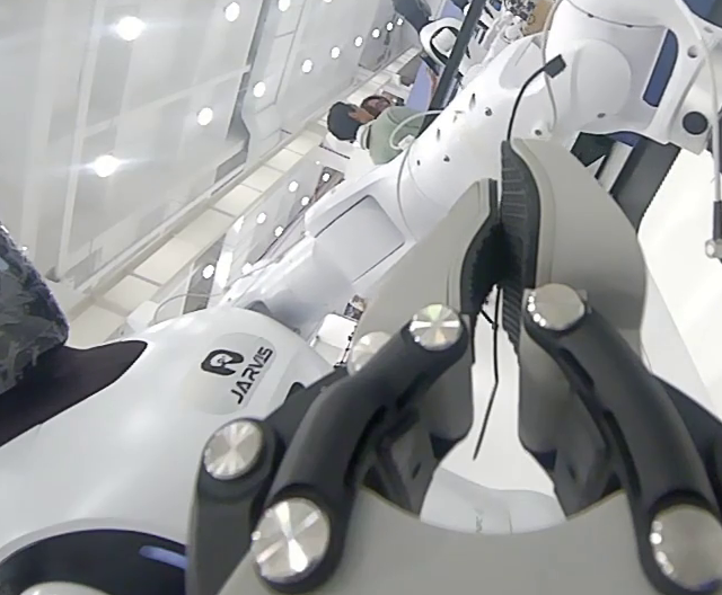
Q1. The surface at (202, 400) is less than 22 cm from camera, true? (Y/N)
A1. N

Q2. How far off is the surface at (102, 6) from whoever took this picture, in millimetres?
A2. 4141 mm

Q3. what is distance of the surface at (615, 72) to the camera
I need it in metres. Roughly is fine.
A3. 0.30 m

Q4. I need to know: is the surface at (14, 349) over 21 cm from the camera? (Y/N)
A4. Y

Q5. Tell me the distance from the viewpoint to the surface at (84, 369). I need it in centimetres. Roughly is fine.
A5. 56 cm

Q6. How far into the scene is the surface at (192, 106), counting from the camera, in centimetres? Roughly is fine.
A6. 576 cm

